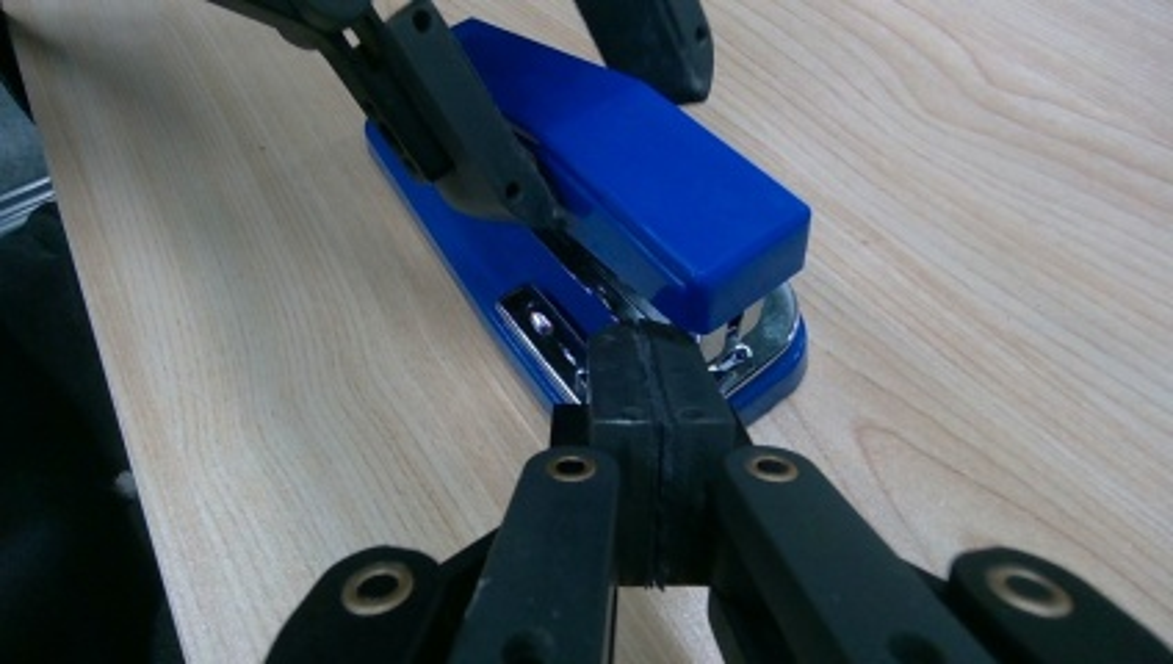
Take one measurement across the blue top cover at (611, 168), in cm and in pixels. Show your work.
Physical size ≈ 2.6 cm
Endpoints: (571, 219), (666, 100)
Size in pixels = √((666 − 571)² + (219 − 100)²) = 152 px
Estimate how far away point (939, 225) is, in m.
0.15
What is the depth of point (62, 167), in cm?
18.6
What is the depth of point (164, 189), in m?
0.18
